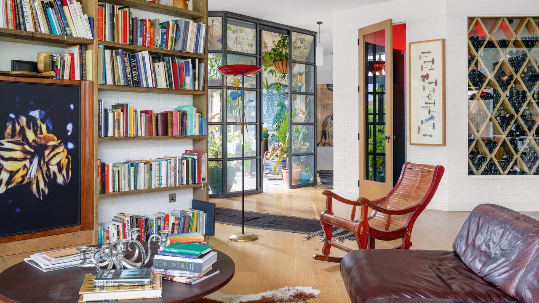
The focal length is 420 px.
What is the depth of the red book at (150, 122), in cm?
376.0
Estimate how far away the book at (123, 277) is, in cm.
182.7
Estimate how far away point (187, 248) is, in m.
2.086
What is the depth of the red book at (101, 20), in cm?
339.5
